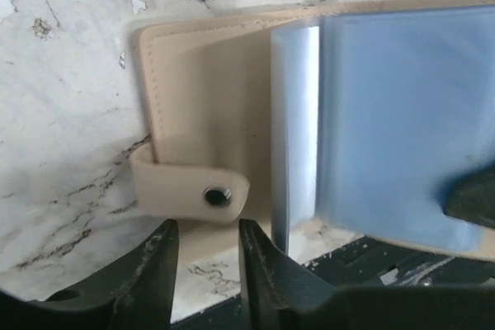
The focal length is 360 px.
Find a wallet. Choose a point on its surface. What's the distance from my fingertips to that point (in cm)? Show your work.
Where the fingertips would meet: pixel (210, 227), depth ≈ 14.9 cm
Wallet: pixel (426, 77), depth ≈ 12.0 cm
Forward = object depth − fingertip depth = 12.0 − 14.9 = -2.9 cm
Right of the fingertips ≈ 7.5 cm
Down from the fingertips ≈ -5.4 cm
Distance = √(forward² + right² + down²) = √((-2.9)² + 7.5² + (-5.4)²) = 9.7 cm
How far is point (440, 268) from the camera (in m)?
0.283
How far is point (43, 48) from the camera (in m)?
0.111
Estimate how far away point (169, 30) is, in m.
0.123
